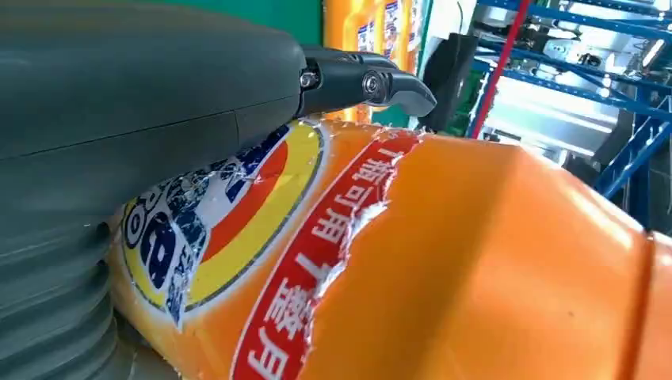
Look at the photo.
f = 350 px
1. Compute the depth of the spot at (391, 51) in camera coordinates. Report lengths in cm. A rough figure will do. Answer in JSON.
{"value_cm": 59}
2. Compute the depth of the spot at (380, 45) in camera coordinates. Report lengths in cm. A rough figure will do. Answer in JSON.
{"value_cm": 56}
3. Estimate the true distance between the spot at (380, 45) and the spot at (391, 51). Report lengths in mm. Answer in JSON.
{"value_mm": 35}
